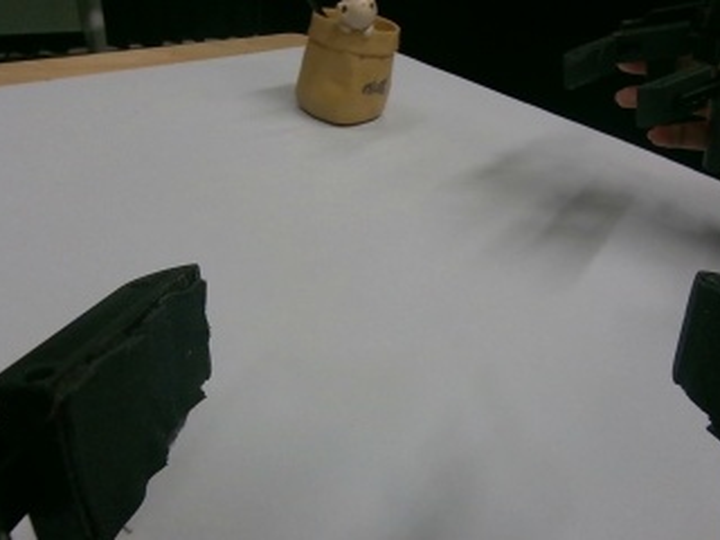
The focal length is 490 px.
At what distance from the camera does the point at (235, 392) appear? 19.6 cm.
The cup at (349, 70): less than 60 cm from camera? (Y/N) Y.
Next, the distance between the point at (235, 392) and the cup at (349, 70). 29.2 cm.
